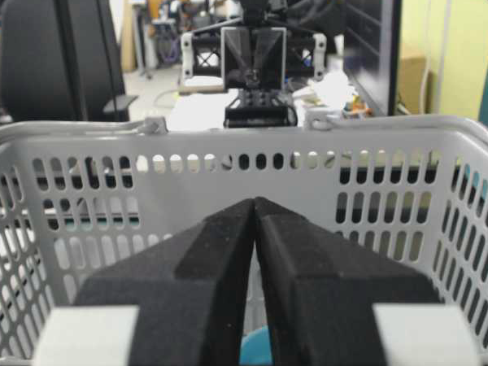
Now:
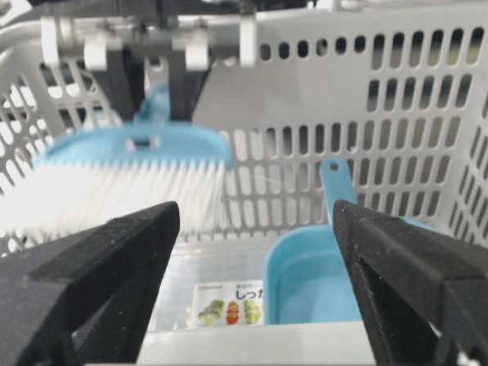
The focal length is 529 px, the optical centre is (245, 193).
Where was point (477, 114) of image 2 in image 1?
[437, 229]
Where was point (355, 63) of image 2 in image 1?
[325, 176]
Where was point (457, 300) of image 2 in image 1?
on the gripper
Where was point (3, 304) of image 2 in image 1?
on the gripper
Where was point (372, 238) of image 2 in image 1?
on the gripper
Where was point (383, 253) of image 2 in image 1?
on the gripper
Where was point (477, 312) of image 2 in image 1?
on the gripper
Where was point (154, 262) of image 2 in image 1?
on the gripper
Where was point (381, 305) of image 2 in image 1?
on the gripper
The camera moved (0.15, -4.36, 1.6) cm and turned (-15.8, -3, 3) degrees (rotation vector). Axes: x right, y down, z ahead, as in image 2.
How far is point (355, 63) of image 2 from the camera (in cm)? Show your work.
In image 1: (325, 176)
Lens distortion: small
Corrected for the turn = (325, 176) rotated by (15.8, 3, -3) degrees = (353, 19)
Shift in y = 19 - 63 = -44 px
Pixels from centre = 19 - 193 = -174 px
Depth = (focal length × move down - pixels from centre × move ahead) / shift = (529 × (-4.36) - (-174) × 1.6) / (-44) = (-2306.44 - (-278.4)) / (-44) = -2028.04 / (-44) = 46.1 cm
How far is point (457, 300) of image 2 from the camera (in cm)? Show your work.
In image 1: it moves with the camera, so can't triangulate
Estimated depth ≈ 8.0 cm
